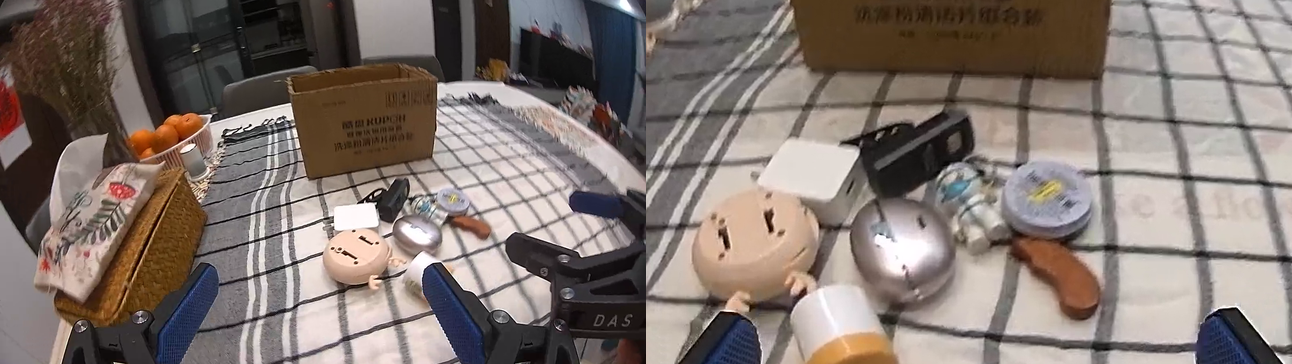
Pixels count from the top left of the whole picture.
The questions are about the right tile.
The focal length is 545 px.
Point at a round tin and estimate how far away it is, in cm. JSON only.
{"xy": [1045, 202], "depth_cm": 28.5}
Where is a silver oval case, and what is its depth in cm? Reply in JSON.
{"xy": [902, 253], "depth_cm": 25.3}
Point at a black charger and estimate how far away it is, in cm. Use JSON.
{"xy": [919, 154], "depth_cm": 31.3}
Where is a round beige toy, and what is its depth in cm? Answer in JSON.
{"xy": [758, 247], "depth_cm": 24.8}
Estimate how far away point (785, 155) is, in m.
0.316
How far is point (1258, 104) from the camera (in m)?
0.370
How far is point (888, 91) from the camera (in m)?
0.396
